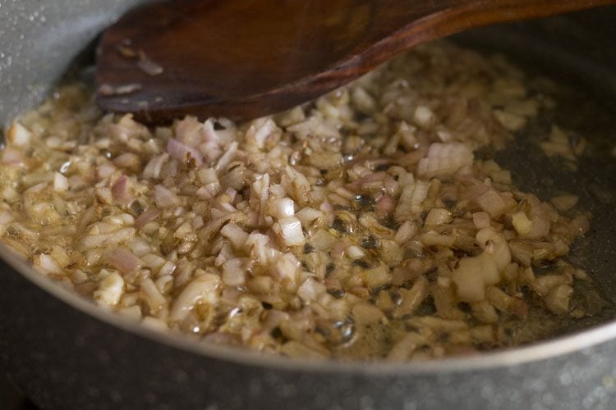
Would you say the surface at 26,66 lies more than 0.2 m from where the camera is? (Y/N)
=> Y
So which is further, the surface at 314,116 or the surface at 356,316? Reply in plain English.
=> In terms of distance to the camera, between the surface at 314,116 and the surface at 356,316 the larger belongs to the surface at 314,116.
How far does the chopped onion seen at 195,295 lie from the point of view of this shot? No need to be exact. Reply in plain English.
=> In camera coordinates, the chopped onion seen at 195,295 has a depth of 0.27 m.
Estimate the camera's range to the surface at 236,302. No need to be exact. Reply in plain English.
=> From the viewpoint of this photo, the surface at 236,302 is 0.28 m away.
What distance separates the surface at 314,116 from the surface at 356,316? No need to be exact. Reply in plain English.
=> distance from the surface at 314,116 to the surface at 356,316 is roughly 0.09 m
